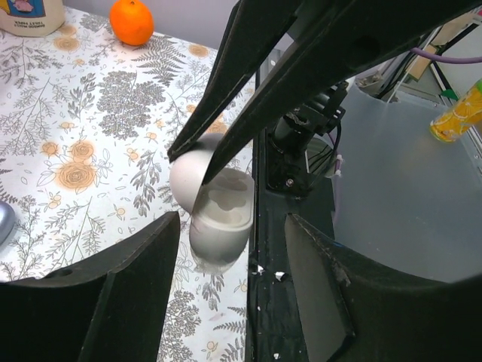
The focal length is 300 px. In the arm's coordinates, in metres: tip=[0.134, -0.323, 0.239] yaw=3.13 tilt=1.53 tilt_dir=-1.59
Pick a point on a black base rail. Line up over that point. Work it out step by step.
Black base rail: pixel (271, 302)
Going straight down, the gripper lands at: (232, 219)
Gap right in the picture ≈ 0.107 m
Gap up in the picture ≈ 0.026 m, after correcting for the viewing angle (in raw pixels, the point is below the landing spot)
Picture right, in the arm's axes = (cos(yaw), sin(yaw)) = (cos(3.13), sin(3.13)) = (-1.000, 0.012)
Picture up, in the arm's axes = (-sin(yaw), cos(yaw)) = (-0.012, -1.000)
Move = gap right × picture right + gap up × picture up = 0.107 × (-1.000, 0.012) + 0.026 × (-0.012, -1.000) = (-0.107, -0.025) m
New position = tip + move = (0.134, -0.323) + (-0.107, -0.025) = (0.027, -0.348) m
Length of the move = √((-0.107)² + (-0.025)²) = 0.110 m
Lined up to begin with (within 0.02 m)? 0.110 ≥ 0.02, so no
